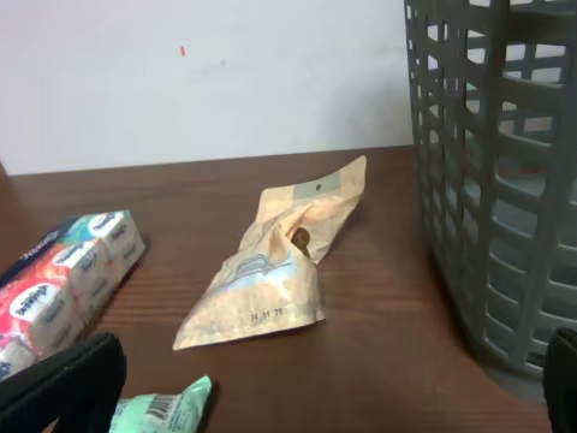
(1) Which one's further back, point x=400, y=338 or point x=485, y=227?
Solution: Point x=400, y=338.
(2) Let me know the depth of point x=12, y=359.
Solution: 27.3 centimeters.
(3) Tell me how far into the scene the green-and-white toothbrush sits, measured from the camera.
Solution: No green-and-white toothbrush in view.
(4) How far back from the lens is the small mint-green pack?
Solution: 23.5 centimeters.
